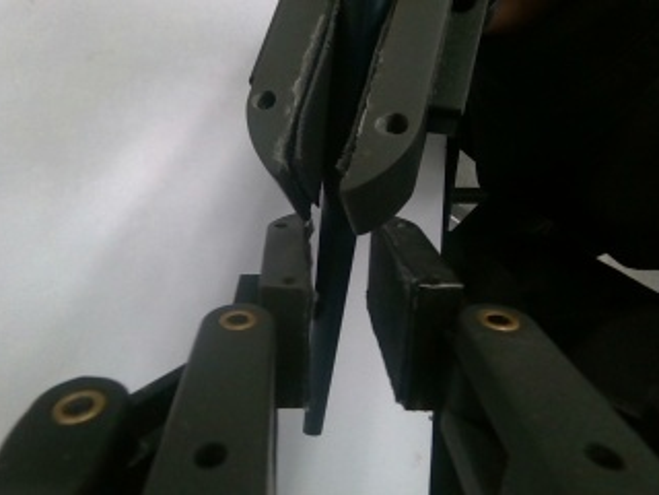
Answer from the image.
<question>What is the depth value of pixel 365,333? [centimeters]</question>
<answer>20.3 cm</answer>
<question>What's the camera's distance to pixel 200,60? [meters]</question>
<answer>0.219 m</answer>
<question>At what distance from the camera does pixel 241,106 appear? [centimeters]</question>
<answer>22.2 cm</answer>
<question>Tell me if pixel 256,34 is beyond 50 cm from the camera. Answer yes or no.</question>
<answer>No</answer>
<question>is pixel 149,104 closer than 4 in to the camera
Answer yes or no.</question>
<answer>No</answer>
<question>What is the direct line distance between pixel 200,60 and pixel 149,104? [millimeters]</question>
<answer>46 mm</answer>
